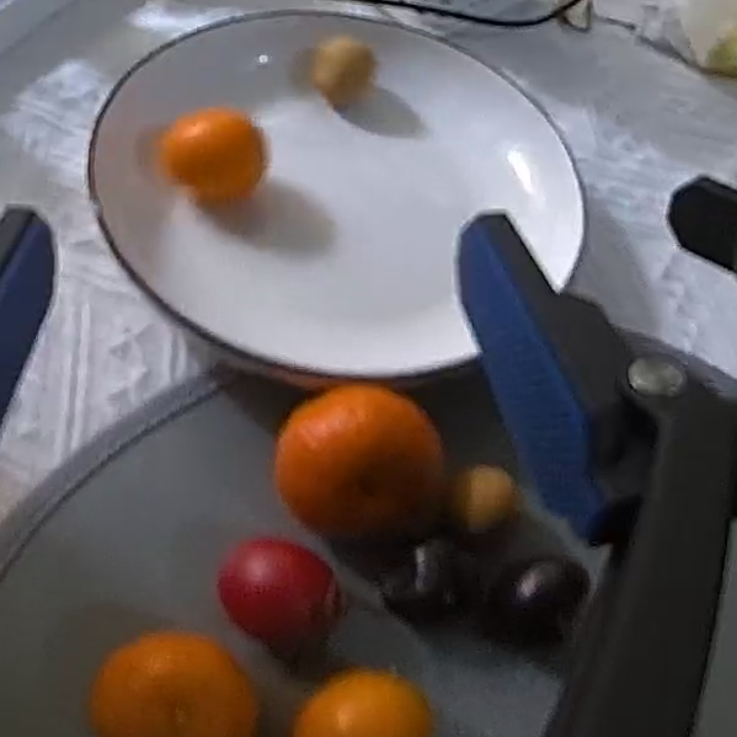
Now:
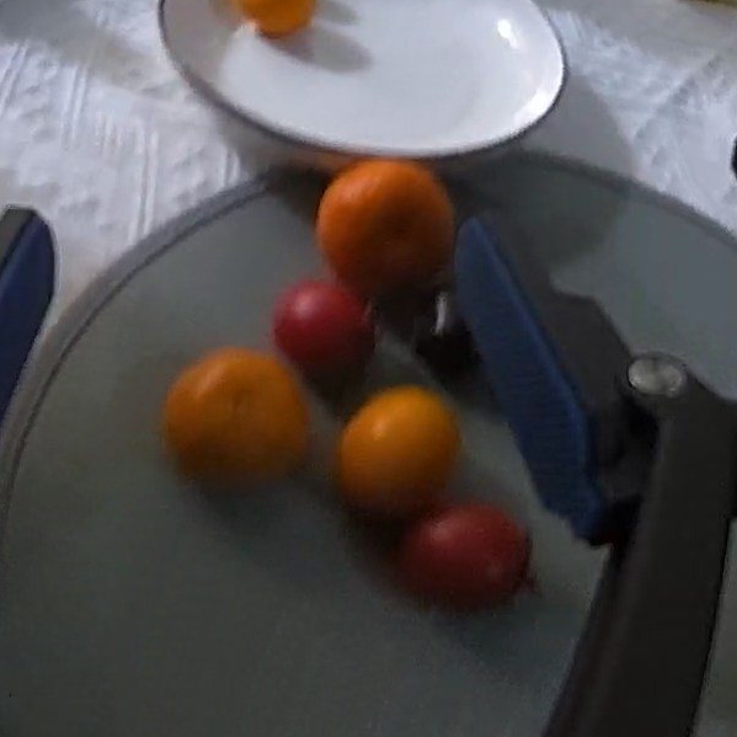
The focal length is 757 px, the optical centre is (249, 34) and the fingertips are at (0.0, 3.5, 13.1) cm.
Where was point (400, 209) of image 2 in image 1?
[373, 461]
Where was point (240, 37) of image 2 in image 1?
[178, 210]
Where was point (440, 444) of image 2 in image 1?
[411, 732]
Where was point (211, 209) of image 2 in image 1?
[153, 415]
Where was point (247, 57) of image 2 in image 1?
[188, 237]
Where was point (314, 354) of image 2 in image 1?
[267, 631]
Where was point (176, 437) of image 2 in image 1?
[109, 734]
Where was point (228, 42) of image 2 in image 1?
[164, 216]
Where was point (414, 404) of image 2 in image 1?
[382, 693]
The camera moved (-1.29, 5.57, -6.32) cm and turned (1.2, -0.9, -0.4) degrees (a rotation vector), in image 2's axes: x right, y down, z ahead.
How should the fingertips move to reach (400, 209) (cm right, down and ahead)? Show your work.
Match in image 1: (373, 461)
Lens distortion: too large to triangulate
Depth ≈ 22.4 cm
Right of the camera ≈ 4.6 cm
Down from the camera ≈ 5.4 cm
From the fingertips = (right, down, depth) - fingertips = (4.6, 5.4, 22.4) - (0.0, 3.5, 13.1) = (4.6, 1.9, 9.3) cm
Between the fingers? no
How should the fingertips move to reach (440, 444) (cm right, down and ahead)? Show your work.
Match in image 1: (411, 732)
Lens distortion: too large to triangulate
Depth ≈ 17.0 cm
Right of the camera ≈ 4.9 cm
Down from the camera ≈ 10.6 cm
From the fingertips = (right, down, depth) - fingertips = (4.9, 10.6, 17.0) - (0.0, 3.5, 13.1) = (4.9, 7.1, 3.9) cm
Between the fingers? no
